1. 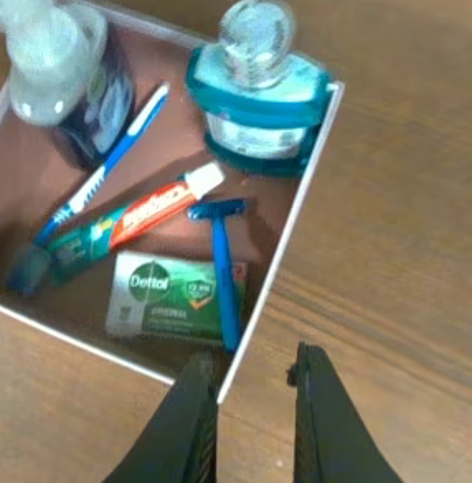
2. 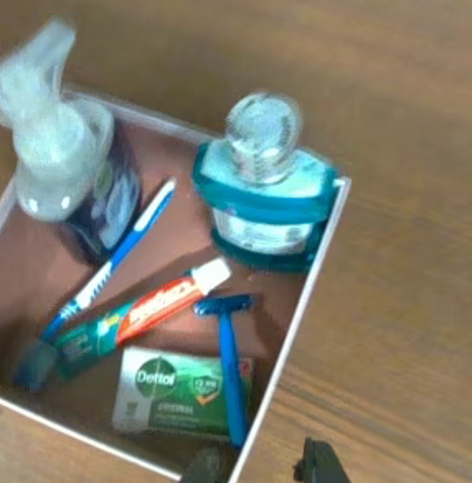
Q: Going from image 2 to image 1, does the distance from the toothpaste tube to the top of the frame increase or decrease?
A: decrease
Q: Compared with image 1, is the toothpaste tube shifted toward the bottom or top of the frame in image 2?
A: bottom
